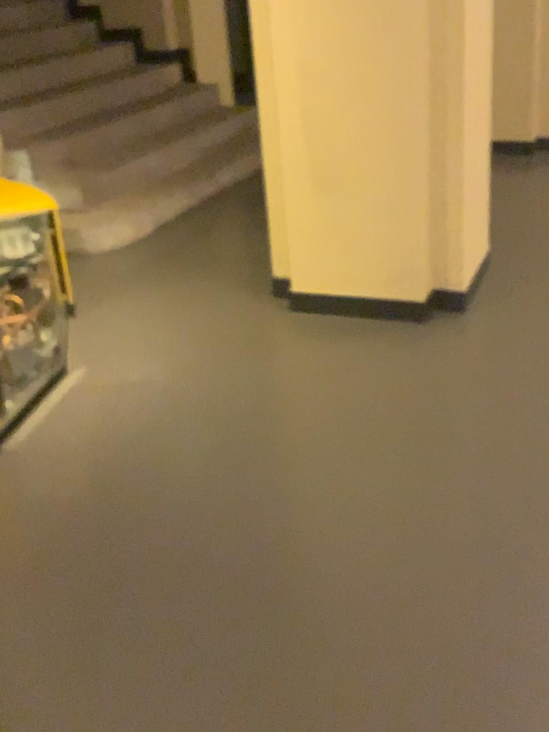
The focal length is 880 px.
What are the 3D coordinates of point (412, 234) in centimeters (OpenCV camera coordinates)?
(51, -48, 322)

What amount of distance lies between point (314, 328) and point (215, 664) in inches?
67.2

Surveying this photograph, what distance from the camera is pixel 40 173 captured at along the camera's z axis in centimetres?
471

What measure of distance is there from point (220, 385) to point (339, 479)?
0.72m

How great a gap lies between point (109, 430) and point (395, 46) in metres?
1.60

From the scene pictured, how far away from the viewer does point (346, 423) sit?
278cm

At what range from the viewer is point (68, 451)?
2752 mm

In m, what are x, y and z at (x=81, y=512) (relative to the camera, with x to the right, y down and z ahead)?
(-0.52, 0.39, 2.46)

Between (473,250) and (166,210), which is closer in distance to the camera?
(473,250)

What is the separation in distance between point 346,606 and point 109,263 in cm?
263

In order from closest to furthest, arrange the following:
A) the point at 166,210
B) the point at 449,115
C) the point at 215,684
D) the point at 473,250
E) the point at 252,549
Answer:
the point at 215,684, the point at 252,549, the point at 449,115, the point at 473,250, the point at 166,210

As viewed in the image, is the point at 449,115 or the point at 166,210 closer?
the point at 449,115

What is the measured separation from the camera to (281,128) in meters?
3.28

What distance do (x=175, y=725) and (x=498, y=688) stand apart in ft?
2.09

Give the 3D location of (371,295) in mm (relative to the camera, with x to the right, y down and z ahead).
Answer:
(375, -270, 3389)

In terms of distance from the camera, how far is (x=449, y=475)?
8.06 ft

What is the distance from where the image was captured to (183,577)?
219 centimetres

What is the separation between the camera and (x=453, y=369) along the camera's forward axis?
3027 millimetres

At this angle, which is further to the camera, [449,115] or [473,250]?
[473,250]

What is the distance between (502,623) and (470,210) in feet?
5.98

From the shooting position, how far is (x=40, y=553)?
91.2 inches

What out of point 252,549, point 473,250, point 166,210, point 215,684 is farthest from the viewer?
point 166,210

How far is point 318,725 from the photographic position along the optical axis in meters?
1.75
